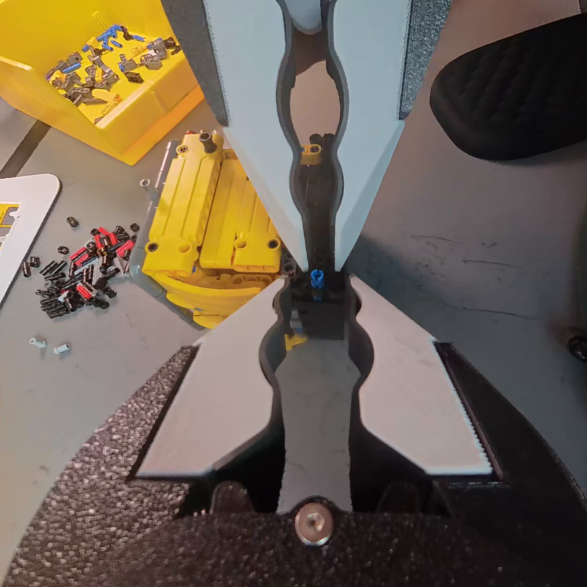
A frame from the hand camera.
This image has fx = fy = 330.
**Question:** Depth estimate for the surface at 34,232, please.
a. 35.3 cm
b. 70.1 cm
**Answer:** a

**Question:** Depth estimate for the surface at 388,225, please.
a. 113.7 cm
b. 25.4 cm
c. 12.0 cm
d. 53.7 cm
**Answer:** b

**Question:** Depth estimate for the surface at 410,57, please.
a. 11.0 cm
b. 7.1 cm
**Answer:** a

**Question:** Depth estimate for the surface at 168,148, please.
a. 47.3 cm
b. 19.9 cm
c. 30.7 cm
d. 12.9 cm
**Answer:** b

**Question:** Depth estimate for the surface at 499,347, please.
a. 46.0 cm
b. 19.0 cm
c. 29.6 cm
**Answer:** b

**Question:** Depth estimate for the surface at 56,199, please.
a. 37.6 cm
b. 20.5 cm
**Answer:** a

